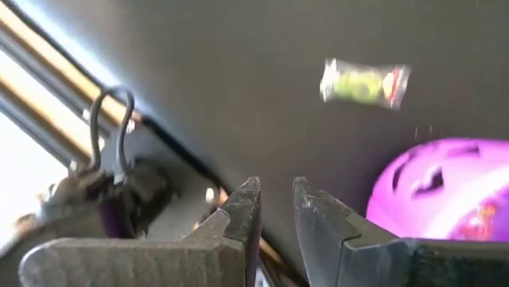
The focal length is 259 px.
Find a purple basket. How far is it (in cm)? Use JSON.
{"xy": [446, 187], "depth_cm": 15.5}
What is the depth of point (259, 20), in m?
0.254
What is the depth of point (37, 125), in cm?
28.2
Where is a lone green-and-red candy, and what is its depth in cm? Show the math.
Pixel: (364, 84)
Endpoints: (322, 78), (405, 88)
Span in pixels = sqrt((405 - 322)^2 + (88 - 78)^2) = 84 px
Physical span: about 8.3 cm
Distance from the camera = focal length * physical span / span in pixels = 259 * 8.3 / 84 = 25.6 cm
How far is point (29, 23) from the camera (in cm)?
27.3
